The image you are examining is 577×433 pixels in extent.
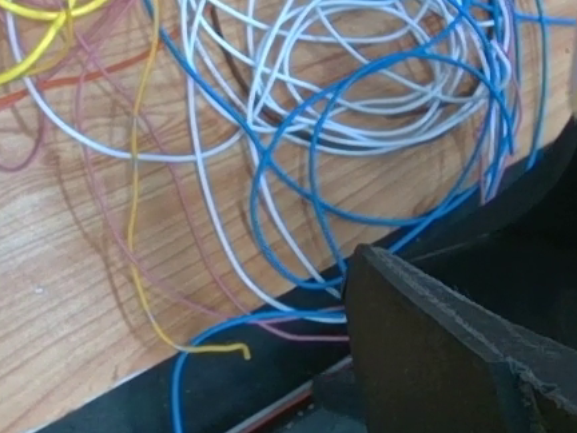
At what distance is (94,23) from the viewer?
0.906ft

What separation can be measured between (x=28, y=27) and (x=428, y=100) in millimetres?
154

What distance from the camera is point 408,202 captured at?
34.1 cm

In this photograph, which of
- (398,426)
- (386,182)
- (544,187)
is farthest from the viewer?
(386,182)

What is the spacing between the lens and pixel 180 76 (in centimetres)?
29.3

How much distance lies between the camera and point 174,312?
28.6 cm

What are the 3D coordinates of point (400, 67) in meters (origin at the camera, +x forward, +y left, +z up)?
(0.341, -0.041, 0.057)

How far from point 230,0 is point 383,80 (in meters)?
0.07

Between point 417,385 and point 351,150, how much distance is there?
0.21 meters

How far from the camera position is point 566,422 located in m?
0.09

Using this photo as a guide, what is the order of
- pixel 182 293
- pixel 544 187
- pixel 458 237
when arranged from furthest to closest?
1. pixel 182 293
2. pixel 458 237
3. pixel 544 187

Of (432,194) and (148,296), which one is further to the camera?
(432,194)

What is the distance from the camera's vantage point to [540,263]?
0.25 m

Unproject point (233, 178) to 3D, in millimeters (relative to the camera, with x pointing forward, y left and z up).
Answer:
(300, 20, 13)

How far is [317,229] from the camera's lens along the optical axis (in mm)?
317

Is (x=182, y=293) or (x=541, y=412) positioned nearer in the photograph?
(x=541, y=412)

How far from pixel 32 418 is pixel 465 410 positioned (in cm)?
18.4

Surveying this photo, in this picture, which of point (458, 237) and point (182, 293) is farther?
point (182, 293)

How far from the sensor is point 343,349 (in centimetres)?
32.4

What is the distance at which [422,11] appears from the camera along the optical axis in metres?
0.34

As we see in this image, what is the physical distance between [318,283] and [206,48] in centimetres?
9.1

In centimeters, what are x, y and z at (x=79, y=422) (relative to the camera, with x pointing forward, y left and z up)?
(26.9, 6.6, -6.5)

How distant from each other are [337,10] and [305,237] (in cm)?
8.2
